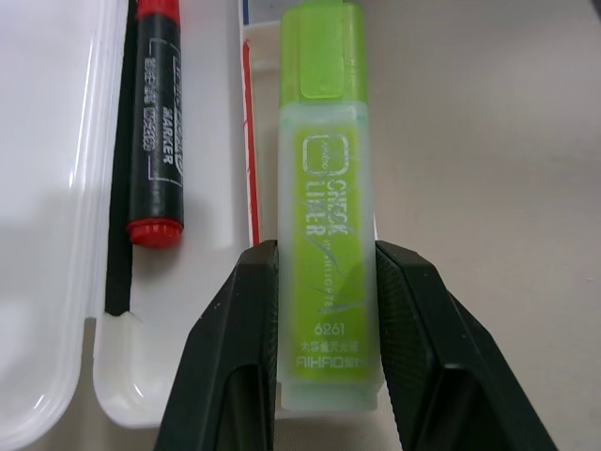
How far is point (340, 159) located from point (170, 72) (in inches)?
3.08

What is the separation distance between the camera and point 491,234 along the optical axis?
12.0cm

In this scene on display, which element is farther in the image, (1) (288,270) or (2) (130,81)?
(2) (130,81)

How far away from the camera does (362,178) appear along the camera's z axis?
94 millimetres

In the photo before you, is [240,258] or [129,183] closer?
[240,258]

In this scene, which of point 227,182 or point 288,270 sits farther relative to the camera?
point 227,182

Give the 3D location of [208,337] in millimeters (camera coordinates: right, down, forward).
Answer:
(-16, 19, 65)

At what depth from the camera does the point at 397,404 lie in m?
0.073

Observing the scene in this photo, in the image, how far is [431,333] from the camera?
0.204 ft

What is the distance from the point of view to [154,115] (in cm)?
12.4

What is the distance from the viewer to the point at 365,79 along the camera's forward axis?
10.5 cm

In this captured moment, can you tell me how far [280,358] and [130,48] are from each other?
125mm

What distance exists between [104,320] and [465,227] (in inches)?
4.48

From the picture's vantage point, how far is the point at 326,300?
8.6cm

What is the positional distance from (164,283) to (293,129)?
0.065m

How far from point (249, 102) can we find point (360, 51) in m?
0.041

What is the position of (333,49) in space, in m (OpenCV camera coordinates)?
(0.009, -0.050, 0.103)

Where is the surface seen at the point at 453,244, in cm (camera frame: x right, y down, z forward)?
(4.7, 0.5, 11.5)

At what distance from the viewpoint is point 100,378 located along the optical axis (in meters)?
0.101

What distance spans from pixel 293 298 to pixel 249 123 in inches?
2.54

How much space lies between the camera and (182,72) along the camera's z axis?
144 mm
